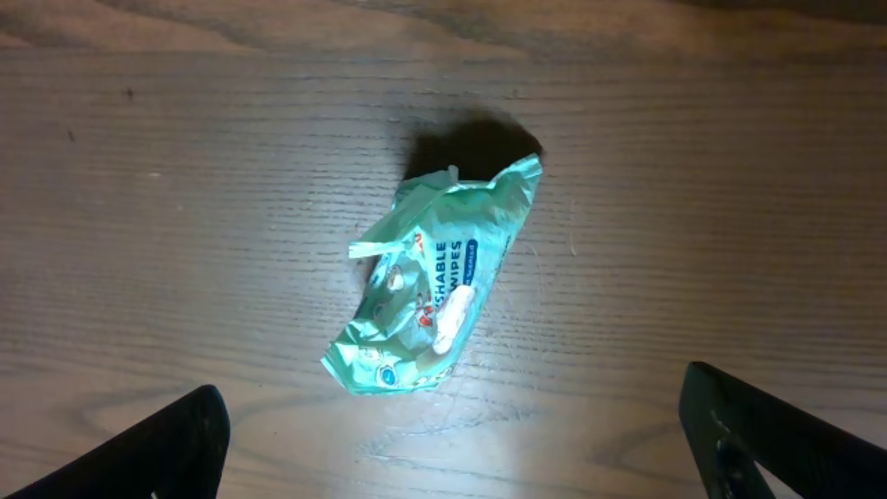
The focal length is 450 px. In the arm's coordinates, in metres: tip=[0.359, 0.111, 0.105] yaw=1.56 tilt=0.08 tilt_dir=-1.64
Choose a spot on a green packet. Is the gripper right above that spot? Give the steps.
Green packet: pixel (445, 234)
Spot straight below the gripper: (456, 266)
Gap right in the picture ≈ -0.004 m
Gap up in the picture ≈ 0.011 m
Picture right, in the arm's axes = (cos(yaw), sin(yaw)) = (cos(1.56), sin(1.56)) = (0.011, 1.000)
Picture up, in the arm's axes = (-sin(yaw), cos(yaw)) = (-1.000, 0.011)
Move = gap right × picture right + gap up × picture up = -0.004 × (0.011, 1.000) + 0.011 × (-1.000, 0.011) = (-0.011, -0.004) m
Goal = tip + move = (0.359, 0.111) + (-0.011, -0.004) = (0.348, 0.107) m
Length of the move = √((-0.011)² + (-0.004)²) = 0.012 m
Lined up (within 0.02 m)? 0.012 < 0.02, so yes
